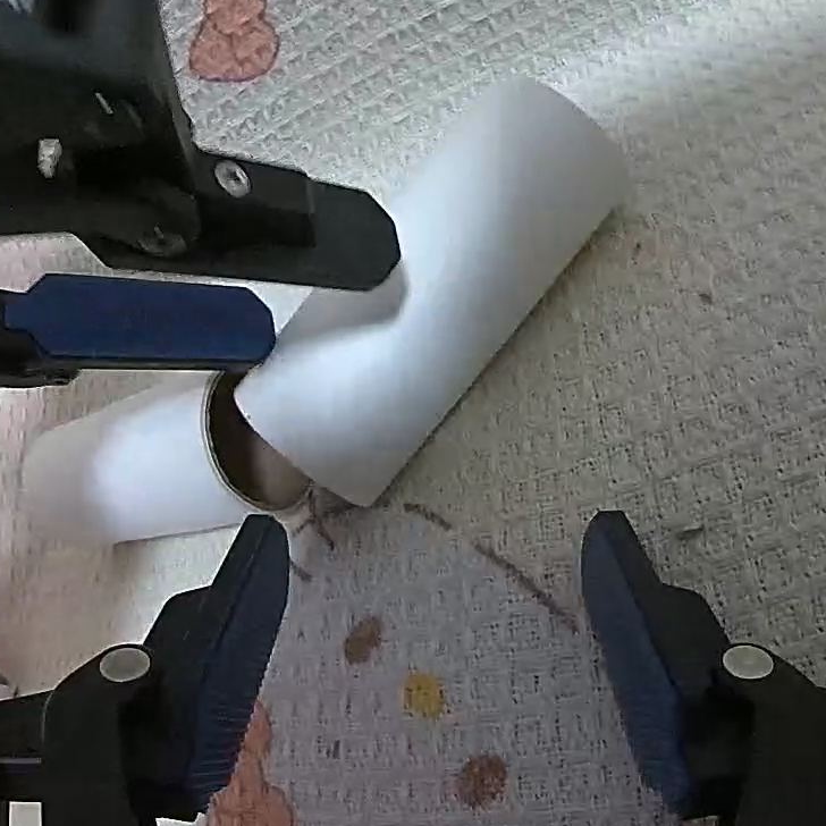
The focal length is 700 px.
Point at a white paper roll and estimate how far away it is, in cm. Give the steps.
Pixel: (354, 384)
Edge pixels: (291, 461), (578, 110)
Size in the image = √((578 − 291)² + (461 − 110)²) = 453 px
Actual size ≈ 10.3 cm
Distance from the camera = focal length × actual size / size in the image = 700 × 10.3 / 453 = 15.9 cm
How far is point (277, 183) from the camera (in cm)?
11.2
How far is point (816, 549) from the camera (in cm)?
10.4
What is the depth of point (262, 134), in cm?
22.3
